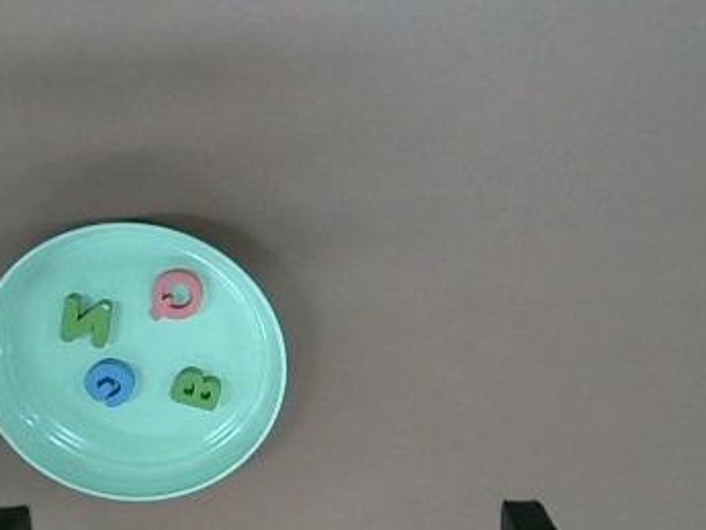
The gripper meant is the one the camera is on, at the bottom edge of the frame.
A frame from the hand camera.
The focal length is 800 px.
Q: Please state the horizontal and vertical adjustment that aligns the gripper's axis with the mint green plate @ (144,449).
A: Left 10.7 cm, down 13.7 cm.
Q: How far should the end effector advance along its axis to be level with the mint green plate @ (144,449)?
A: About 37.1 cm.
